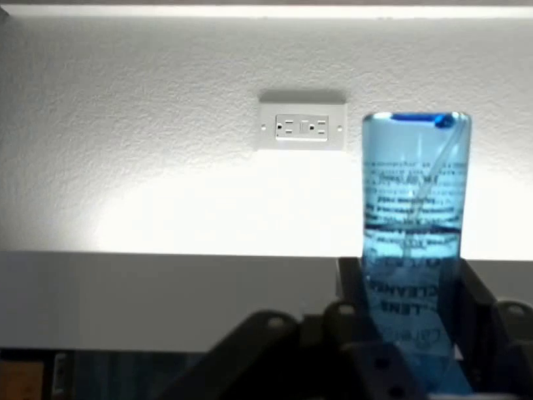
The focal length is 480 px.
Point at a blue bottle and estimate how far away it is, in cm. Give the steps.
Location: (415, 176)
Endpoints: (362, 253), (460, 253)
Size in pixels = 460 - 362 = 98 px
Physical size ~ 3.1 cm
Distance from the camera = focal length * physical size / size in pixels = 480 * 3.1 / 98 = 15.2 cm
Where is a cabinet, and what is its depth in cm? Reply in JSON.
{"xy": [87, 300], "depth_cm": 28.2}
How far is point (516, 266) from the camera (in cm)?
27.9
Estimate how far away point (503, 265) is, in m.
0.279
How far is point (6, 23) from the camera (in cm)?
63.4
